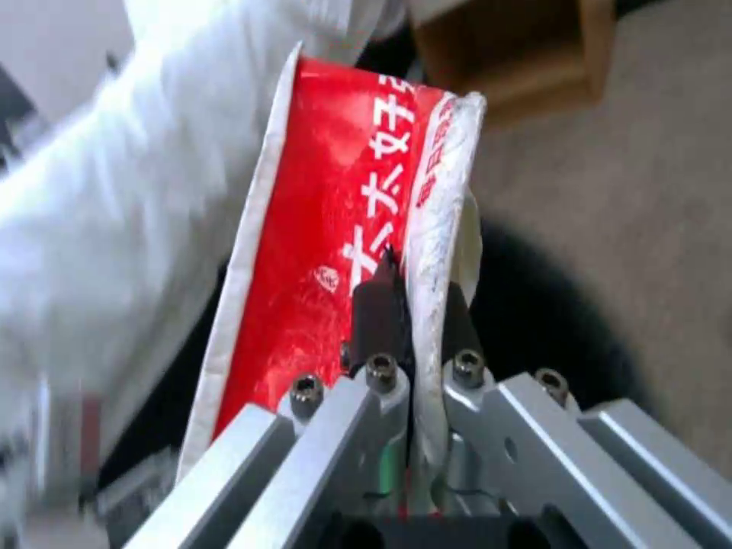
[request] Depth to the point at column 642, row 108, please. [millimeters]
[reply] The depth is 775 mm.
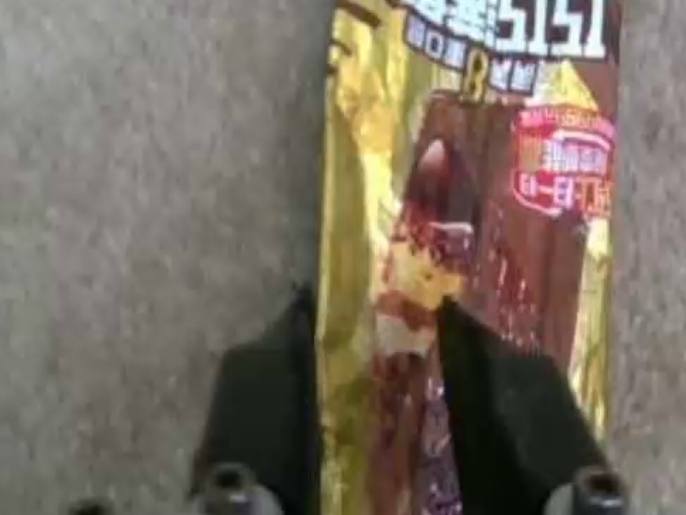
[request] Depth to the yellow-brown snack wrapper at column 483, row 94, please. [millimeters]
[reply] The depth is 148 mm.
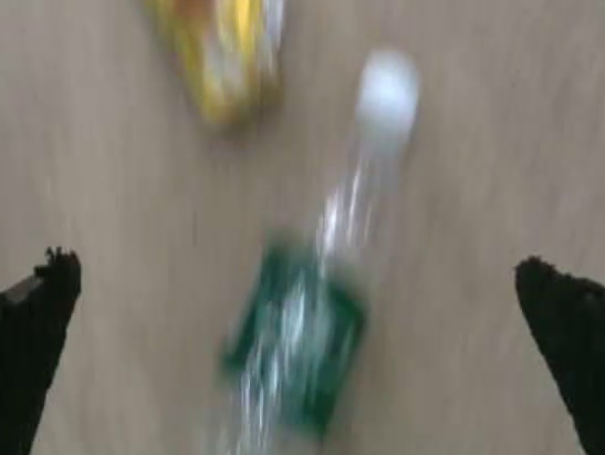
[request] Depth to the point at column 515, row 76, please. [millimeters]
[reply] The depth is 315 mm.
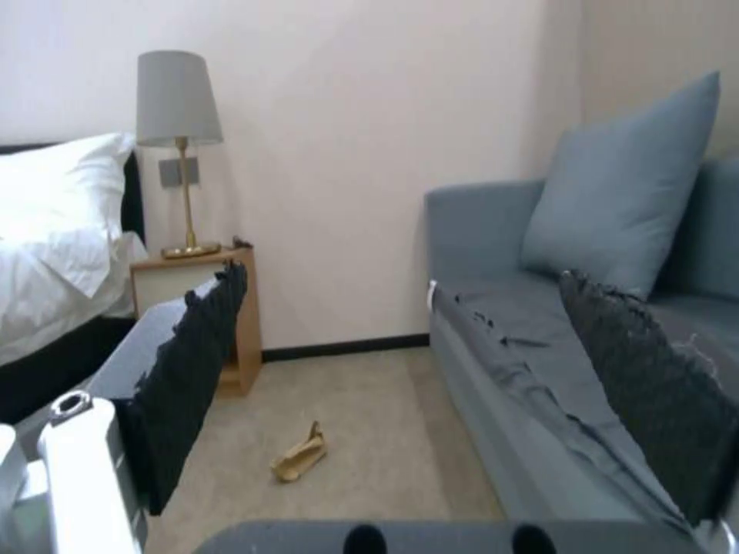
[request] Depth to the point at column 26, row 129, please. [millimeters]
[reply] The depth is 1690 mm.
